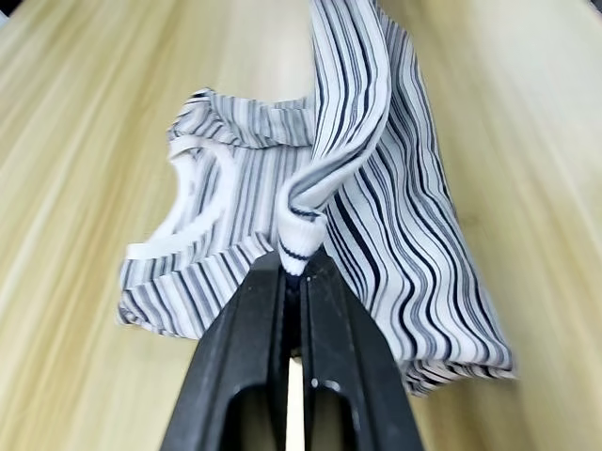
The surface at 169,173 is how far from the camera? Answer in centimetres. 30.9 centimetres
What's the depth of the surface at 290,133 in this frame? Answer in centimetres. 26.6 centimetres
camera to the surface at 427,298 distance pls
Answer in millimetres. 150 millimetres
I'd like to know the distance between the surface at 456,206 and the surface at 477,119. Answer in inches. 3.7 inches
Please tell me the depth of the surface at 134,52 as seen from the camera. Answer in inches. 18.2 inches
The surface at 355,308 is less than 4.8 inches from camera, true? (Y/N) Y
